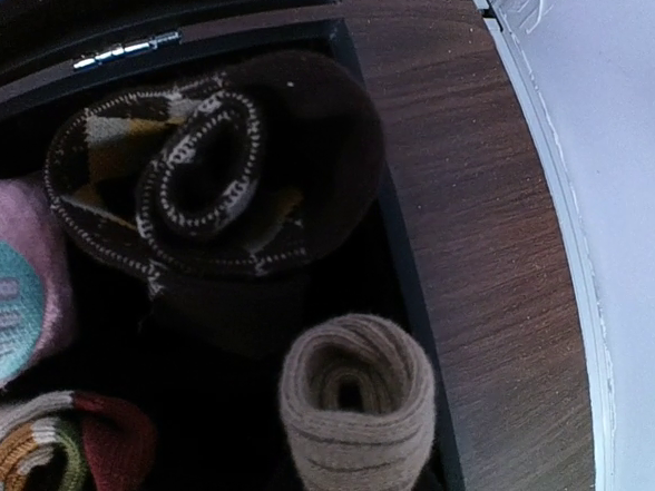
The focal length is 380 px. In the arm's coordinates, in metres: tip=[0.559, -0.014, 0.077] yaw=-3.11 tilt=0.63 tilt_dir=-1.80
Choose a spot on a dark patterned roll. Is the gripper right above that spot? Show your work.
Dark patterned roll: at (220, 179)
Going straight down, the gripper lands at: (352, 423)
Error right in the picture: about -0.031 m
Error up in the picture: about 0.058 m
Picture right, in the arm's axes = (cos(yaw), sin(yaw)) = (cos(-3.11), sin(-3.11)) = (-1.000, -0.032)
Picture up, in the arm's axes = (-sin(yaw), cos(yaw)) = (0.032, -1.000)
Move = error right * picture right + error up * picture up = -0.031 * (-1.000, -0.032) + 0.058 * (0.032, -1.000) = (0.033, -0.057) m
Target = tip + move = (0.559, -0.014) + (0.033, -0.057) = (0.592, -0.071) m
Length of the move = sqrt(0.033^2 + (-0.057)^2) = 0.066 m
Lined up (within 0.02 m)? 0.066 >= 0.02, so no
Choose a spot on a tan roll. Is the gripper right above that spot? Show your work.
Tan roll: at (358, 403)
Going straight down, the gripper lands at: (352, 423)
Error right in the picture: about -0.003 m
Error up in the picture: about 0.012 m
Picture right, in the arm's axes = (cos(yaw), sin(yaw)) = (cos(-3.11), sin(-3.11)) = (-1.000, -0.032)
Picture up, in the arm's axes = (-sin(yaw), cos(yaw)) = (0.032, -1.000)
Move = error right * picture right + error up * picture up = -0.003 * (-1.000, -0.032) + 0.012 * (0.032, -1.000) = (0.003, -0.012) m
Target = tip + move = (0.559, -0.014) + (0.003, -0.012) = (0.562, -0.026) m
Length of the move = sqrt(0.003^2 + (-0.012)^2) = 0.012 m
Lined up (within 0.02 m)? 0.012 < 0.02, so yes
